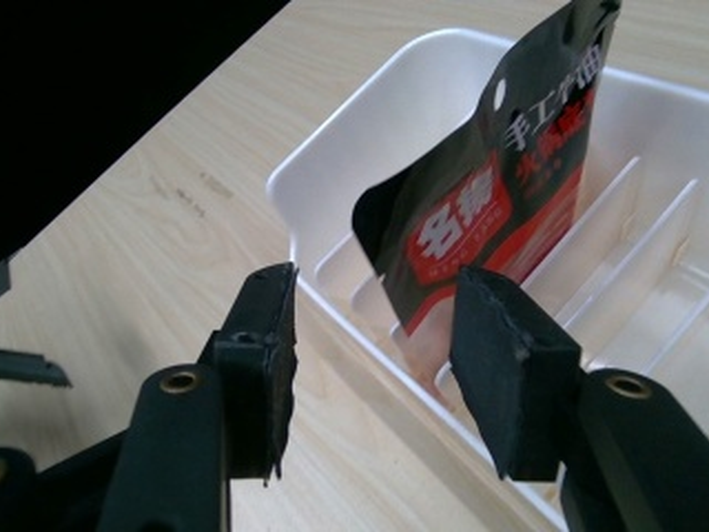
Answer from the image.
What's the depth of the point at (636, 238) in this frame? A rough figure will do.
0.24 m
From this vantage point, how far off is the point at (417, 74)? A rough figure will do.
0.25 m
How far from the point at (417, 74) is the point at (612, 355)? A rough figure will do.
0.17 m
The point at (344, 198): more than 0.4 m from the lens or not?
no
